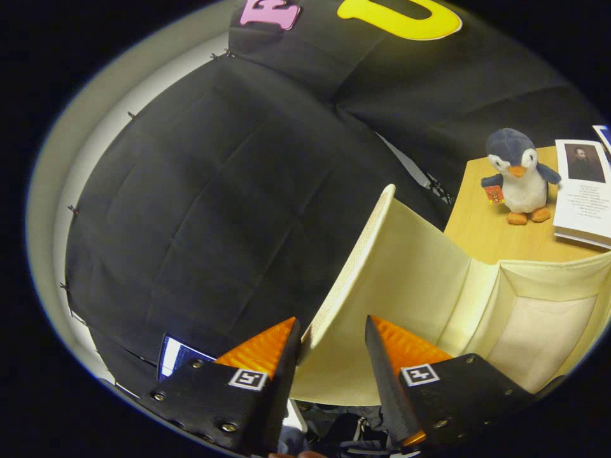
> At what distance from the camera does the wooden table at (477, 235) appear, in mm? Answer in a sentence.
The wooden table at (477, 235) sits 402 millimetres from the camera.
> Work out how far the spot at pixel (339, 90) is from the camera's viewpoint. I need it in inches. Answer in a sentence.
The estimated depth of the spot at pixel (339, 90) from the camera is 28.4 inches.
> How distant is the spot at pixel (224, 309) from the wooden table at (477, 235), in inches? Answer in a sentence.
A string stretched from the wooden table at (477, 235) to the spot at pixel (224, 309) would measure 35.7 inches.
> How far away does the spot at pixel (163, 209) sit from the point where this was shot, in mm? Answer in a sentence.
Looking through the camera, the spot at pixel (163, 209) is about 690 millimetres away.
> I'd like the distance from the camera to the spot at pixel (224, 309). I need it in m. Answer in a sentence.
The camera is separated from the spot at pixel (224, 309) by 0.737 metres.
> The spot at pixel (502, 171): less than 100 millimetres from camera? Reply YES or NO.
NO
